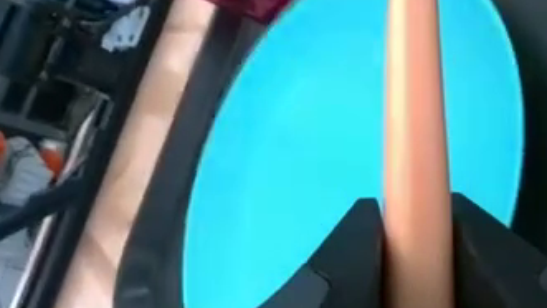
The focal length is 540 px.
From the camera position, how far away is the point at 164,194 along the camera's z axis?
1.460 ft

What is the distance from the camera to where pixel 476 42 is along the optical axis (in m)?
0.218

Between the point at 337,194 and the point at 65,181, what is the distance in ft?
1.456

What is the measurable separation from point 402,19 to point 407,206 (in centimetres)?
4.2

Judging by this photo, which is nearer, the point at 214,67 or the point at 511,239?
the point at 511,239

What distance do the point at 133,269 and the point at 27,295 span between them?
28.5 cm

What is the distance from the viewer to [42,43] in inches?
22.68

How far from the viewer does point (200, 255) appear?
35.0 cm

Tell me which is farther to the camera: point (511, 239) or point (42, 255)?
point (42, 255)

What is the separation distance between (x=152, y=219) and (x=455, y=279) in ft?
1.264

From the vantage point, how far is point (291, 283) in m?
0.070

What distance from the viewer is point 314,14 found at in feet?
1.063

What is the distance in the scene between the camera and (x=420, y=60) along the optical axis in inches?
3.97

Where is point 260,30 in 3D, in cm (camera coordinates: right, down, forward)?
(-0.9, -9.6, 41.8)

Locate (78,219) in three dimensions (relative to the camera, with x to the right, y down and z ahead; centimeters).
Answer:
(-21.3, 7.1, 63.2)

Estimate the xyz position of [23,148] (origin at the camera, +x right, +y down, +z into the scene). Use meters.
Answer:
(-1.210, -0.034, 2.818)

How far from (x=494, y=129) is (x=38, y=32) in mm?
505

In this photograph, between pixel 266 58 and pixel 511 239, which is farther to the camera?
pixel 266 58

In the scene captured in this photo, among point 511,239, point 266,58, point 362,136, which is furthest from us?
point 266,58

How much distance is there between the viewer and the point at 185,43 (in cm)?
55.1

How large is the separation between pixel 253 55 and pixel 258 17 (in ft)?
0.142

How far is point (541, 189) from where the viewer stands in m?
0.187

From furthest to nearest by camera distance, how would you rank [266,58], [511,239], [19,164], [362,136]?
[19,164], [266,58], [362,136], [511,239]
